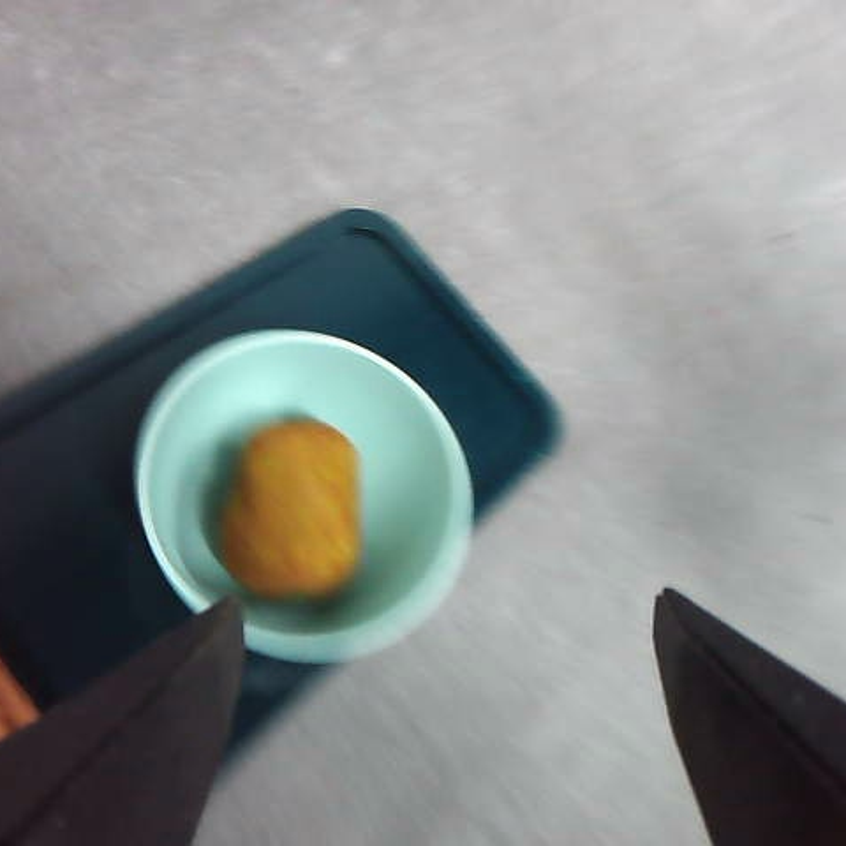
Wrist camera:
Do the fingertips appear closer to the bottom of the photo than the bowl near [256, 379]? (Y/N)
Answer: Y
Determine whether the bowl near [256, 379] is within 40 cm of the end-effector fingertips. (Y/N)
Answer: Y
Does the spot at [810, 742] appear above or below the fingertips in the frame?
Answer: below
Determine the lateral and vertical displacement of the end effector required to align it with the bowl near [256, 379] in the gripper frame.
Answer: 8.2 cm left; 2.8 cm down
